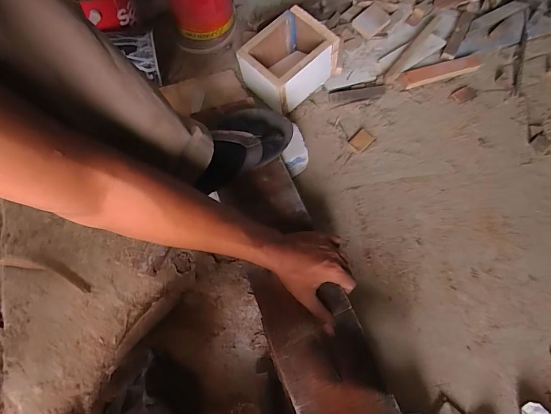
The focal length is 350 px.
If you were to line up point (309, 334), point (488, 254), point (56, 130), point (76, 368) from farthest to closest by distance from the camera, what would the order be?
point (488, 254) > point (76, 368) > point (309, 334) > point (56, 130)

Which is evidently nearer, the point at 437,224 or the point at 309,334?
the point at 309,334

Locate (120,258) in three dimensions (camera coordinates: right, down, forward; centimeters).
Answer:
(-25.8, 8.5, 58.4)

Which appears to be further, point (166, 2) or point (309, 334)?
point (166, 2)

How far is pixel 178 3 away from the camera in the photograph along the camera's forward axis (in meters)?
0.765

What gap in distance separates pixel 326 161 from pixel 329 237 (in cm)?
22.9

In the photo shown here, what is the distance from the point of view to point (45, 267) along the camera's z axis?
0.577m

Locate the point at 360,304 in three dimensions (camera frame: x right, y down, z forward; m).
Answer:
(0.141, 0.163, 0.586)

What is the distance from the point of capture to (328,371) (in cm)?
44.7

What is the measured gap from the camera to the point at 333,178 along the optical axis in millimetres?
677

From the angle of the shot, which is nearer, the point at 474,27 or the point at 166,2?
the point at 166,2

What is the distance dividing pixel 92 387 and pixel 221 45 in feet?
2.368

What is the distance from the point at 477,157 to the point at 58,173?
731mm

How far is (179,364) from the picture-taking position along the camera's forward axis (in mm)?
523

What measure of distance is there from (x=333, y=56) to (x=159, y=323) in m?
0.583

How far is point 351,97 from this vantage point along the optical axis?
76.4 centimetres

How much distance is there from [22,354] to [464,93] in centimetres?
97.0

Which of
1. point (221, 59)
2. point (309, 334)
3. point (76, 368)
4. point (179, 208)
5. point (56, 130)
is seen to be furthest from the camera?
point (221, 59)

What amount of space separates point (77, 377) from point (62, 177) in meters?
0.398

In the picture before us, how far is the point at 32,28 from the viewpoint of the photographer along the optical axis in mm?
240

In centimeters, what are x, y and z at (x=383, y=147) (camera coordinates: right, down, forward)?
(21.8, -12.0, 70.9)

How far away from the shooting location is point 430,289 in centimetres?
58.8

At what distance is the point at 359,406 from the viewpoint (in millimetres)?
429
